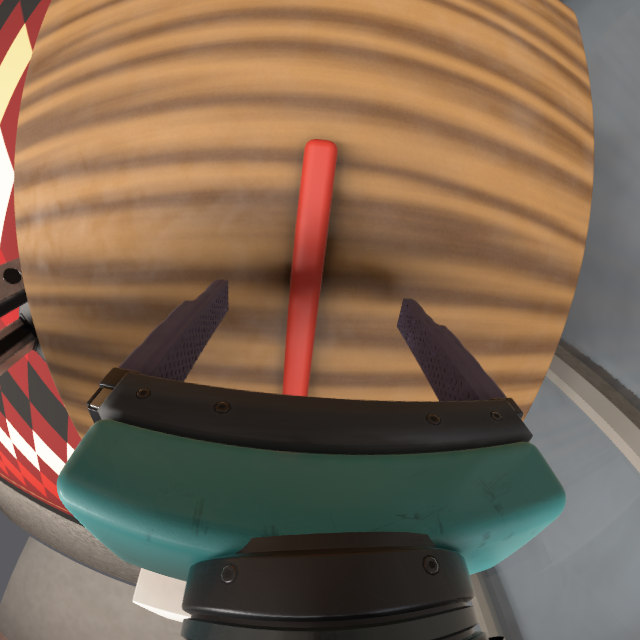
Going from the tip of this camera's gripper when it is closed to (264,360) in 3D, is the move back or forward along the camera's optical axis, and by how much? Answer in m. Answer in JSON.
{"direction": "forward", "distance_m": 0.060}

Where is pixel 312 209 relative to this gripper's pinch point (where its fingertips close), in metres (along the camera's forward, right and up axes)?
(-0.009, -0.002, 0.069)

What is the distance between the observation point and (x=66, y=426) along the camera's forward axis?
125.9cm

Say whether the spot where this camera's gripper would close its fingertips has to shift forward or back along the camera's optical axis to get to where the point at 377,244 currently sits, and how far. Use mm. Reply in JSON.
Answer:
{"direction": "forward", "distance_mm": 22}

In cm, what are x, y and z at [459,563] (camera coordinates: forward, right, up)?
(3.5, 2.6, -4.5)

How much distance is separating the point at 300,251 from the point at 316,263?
1.5 centimetres

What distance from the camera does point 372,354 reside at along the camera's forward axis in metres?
0.27

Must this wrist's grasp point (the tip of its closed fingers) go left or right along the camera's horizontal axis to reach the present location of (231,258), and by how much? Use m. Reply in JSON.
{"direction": "left", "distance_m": 0.071}

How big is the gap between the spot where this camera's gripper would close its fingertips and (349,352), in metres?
0.08

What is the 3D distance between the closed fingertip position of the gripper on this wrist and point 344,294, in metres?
0.05

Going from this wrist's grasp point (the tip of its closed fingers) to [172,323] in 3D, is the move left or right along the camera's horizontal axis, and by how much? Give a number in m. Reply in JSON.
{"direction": "left", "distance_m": 0.069}

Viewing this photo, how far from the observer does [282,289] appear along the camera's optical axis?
0.790 feet

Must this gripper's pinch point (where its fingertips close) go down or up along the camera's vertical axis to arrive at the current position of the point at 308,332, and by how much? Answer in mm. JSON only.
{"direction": "down", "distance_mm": 22}

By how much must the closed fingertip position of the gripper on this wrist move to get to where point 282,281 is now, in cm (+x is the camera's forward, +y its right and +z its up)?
(3.0, -2.8, 2.0)

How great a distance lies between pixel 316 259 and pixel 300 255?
0.01 m

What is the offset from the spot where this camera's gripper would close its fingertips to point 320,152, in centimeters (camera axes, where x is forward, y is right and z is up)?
(-2.6, 0.4, 10.9)

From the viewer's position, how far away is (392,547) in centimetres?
3.5

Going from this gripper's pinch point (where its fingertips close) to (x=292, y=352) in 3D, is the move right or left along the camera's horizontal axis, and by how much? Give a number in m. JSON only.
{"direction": "left", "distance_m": 0.021}

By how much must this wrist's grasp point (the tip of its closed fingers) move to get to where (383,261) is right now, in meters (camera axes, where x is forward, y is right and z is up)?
(0.028, 0.057, 0.038)

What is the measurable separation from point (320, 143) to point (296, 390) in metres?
0.21
